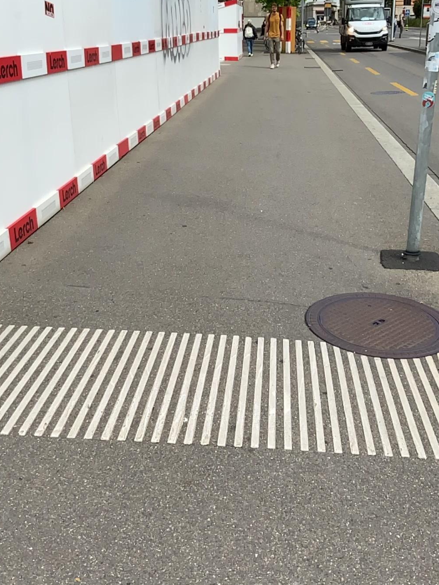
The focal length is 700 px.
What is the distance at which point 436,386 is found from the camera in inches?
118

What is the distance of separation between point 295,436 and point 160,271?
179 cm

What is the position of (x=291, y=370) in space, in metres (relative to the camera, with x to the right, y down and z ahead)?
(0.32, 0.34, 3.11)

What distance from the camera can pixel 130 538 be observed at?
6.96 ft

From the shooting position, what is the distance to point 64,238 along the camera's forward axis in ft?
15.4

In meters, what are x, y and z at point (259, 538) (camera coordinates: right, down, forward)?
(0.12, 0.73, 2.12)

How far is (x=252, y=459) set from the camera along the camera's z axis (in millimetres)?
2505

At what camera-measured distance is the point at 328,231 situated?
482 centimetres

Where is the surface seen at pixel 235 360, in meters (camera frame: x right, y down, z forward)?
(0.08, 0.31, 3.19)

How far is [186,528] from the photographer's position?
2.17 meters

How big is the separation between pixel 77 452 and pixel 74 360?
27.4 inches

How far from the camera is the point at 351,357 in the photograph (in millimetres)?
3246

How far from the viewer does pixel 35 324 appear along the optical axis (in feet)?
11.5

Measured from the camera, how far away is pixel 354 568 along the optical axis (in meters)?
2.01

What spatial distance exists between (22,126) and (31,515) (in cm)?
301
